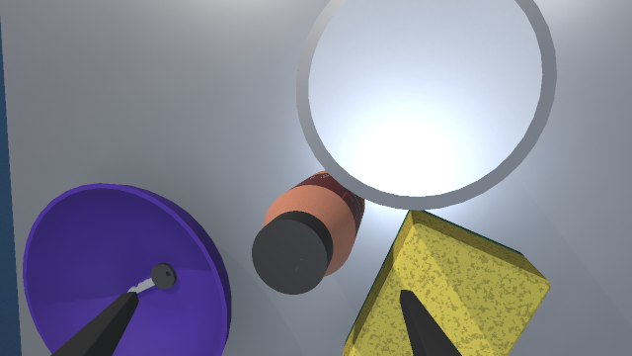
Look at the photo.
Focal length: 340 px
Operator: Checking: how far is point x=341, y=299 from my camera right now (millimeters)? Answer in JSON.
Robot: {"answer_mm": 225}
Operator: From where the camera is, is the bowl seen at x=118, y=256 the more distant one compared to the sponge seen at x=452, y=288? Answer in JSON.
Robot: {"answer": true}
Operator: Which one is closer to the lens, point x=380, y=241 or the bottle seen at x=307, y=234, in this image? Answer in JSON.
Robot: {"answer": "bottle seen at x=307, y=234"}
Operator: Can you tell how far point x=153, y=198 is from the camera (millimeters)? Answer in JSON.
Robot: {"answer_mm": 192}
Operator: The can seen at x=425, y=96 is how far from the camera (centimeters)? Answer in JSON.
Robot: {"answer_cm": 6.8}
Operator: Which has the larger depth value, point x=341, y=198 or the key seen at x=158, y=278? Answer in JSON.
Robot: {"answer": "key seen at x=158, y=278"}
